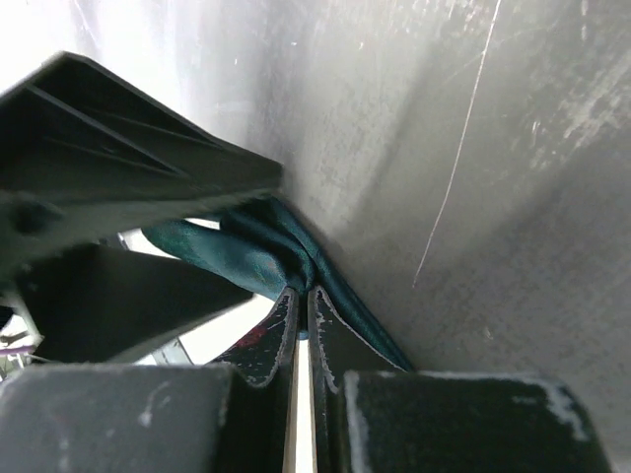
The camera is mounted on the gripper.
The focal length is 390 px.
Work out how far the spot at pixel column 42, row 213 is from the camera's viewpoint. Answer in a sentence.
Its depth is about 9.8 cm.
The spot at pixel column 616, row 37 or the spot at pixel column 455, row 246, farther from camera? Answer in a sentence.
The more distant is the spot at pixel column 455, row 246.
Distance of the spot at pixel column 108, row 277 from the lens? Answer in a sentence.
The camera is 17.3 cm from the spot at pixel column 108, row 277.
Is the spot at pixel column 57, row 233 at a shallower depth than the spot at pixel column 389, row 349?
Yes.
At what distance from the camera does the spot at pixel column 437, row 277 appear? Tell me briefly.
Depth: 10.8 cm.
